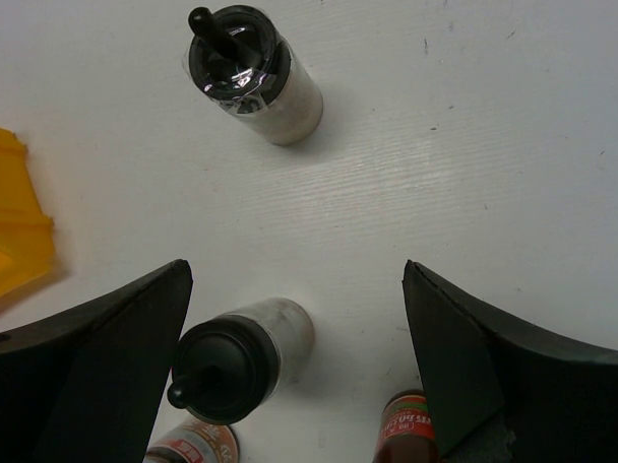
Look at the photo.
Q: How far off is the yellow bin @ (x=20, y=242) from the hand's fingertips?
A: approx. 0.346 m
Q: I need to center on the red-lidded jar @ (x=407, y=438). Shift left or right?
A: right
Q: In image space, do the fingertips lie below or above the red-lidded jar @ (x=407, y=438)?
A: above
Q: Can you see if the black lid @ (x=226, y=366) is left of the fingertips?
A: yes
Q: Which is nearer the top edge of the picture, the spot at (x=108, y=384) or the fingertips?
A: the fingertips
